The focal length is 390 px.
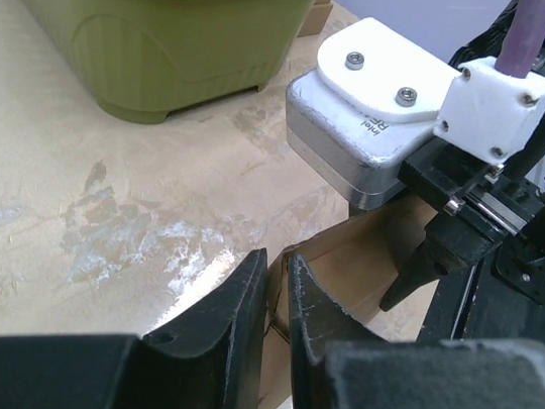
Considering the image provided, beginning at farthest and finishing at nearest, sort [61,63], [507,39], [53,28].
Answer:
[61,63] → [53,28] → [507,39]

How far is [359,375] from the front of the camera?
3.1cm

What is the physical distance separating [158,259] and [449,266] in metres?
0.25

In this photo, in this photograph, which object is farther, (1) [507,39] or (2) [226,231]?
(2) [226,231]

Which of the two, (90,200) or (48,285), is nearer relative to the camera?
(48,285)

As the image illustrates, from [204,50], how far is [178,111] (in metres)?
0.10

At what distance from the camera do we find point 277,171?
0.43 metres

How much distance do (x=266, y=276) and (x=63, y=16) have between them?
31.7 cm

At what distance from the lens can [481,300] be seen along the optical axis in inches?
16.29

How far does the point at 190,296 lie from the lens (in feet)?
1.09

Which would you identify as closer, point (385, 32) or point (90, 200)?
point (385, 32)

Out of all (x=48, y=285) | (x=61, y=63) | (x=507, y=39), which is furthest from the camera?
(x=61, y=63)

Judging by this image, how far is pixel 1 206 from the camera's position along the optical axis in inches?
12.88

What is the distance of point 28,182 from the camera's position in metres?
0.34

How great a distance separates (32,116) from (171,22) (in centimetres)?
17.4

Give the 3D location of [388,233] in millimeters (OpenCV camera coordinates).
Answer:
(66, 17, 221)

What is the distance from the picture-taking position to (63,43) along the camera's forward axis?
1.228ft

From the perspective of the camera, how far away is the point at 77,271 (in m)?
0.32

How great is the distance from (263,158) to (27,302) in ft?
0.82

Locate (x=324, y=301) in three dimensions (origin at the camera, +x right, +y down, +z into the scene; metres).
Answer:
(0.013, 0.023, 0.095)

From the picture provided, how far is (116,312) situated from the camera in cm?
30.9

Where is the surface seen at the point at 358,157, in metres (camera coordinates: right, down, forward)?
(0.023, -0.012, 0.102)

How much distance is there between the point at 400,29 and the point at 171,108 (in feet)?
1.63
